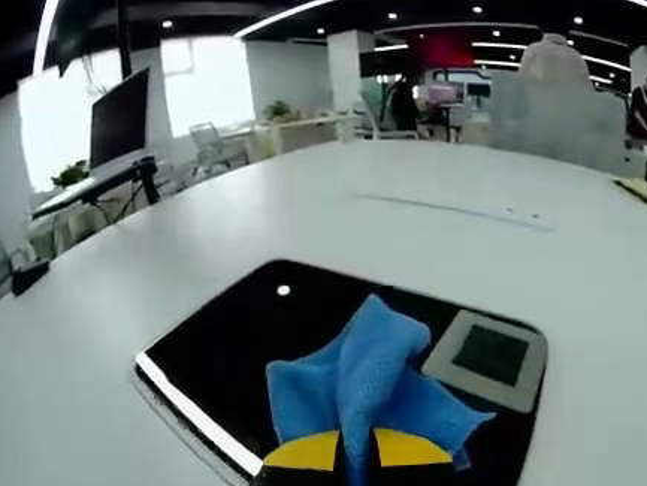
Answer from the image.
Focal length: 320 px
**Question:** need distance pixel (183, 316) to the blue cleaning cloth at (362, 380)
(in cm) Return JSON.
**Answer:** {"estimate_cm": 17.4}

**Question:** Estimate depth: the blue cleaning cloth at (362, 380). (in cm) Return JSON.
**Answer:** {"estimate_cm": 11.3}

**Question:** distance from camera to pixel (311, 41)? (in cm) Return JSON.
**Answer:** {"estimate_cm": 568.3}

